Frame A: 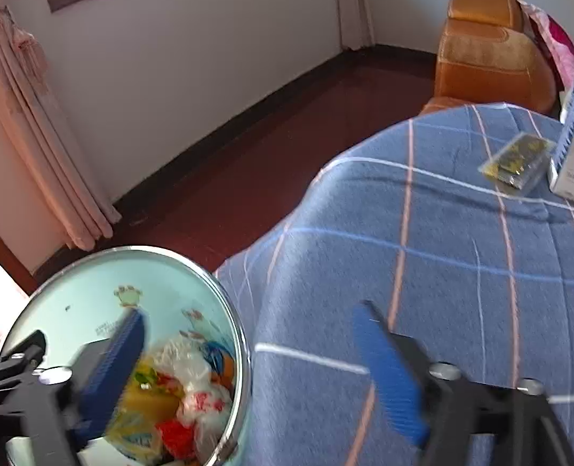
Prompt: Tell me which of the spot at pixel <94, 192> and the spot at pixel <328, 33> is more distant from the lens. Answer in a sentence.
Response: Of the two, the spot at pixel <94, 192> and the spot at pixel <328, 33>, the farther is the spot at pixel <328, 33>.

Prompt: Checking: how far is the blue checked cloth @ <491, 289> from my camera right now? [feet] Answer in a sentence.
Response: From where the picture was taken, the blue checked cloth @ <491, 289> is about 0.6 feet away.

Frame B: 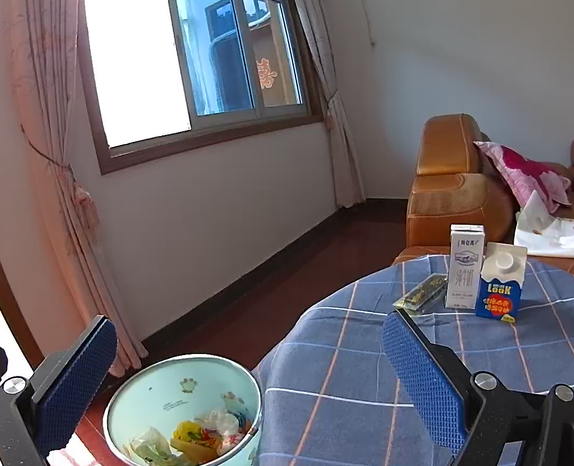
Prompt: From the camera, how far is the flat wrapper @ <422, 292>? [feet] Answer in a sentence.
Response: By my estimate, the flat wrapper @ <422, 292> is 1.7 feet from the camera.

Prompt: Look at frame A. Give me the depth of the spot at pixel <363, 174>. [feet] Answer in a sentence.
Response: The picture puts the spot at pixel <363, 174> at a depth of 0.9 feet.

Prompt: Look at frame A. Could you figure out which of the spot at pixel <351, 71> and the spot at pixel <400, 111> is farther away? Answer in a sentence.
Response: Between the spot at pixel <351, 71> and the spot at pixel <400, 111>, the object deeper in the scene is the spot at pixel <351, 71>.

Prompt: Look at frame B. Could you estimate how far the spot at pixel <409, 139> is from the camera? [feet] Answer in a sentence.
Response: The spot at pixel <409, 139> lies at roughly 8.3 feet from the camera.

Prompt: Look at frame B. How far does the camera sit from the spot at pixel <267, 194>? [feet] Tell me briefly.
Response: The depth of the spot at pixel <267, 194> is 6.6 feet.

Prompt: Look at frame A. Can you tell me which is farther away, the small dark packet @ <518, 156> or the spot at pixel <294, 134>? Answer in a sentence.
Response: Out of the small dark packet @ <518, 156> and the spot at pixel <294, 134>, the one further from the camera is the spot at pixel <294, 134>.

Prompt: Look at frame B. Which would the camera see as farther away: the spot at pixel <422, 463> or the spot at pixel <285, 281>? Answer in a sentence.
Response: As for the spot at pixel <422, 463> and the spot at pixel <285, 281>, the farther away is the spot at pixel <285, 281>.

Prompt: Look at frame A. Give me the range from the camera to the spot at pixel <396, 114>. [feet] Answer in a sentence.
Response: The range from the camera to the spot at pixel <396, 114> is 5.5 feet.

